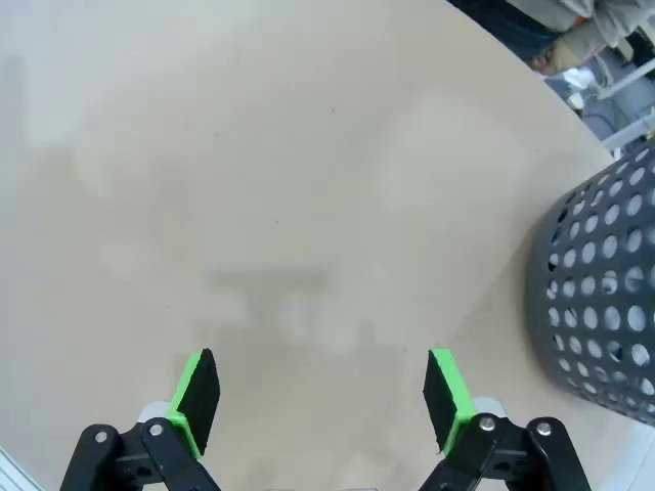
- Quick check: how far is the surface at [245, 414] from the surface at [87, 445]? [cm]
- about 16.3 centimeters
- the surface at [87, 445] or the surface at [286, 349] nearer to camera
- the surface at [87, 445]
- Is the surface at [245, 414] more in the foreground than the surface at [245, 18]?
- yes
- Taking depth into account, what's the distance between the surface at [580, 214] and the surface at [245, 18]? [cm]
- about 30.6 centimeters
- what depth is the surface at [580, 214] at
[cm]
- about 21.7 centimeters
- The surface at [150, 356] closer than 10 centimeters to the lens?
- no
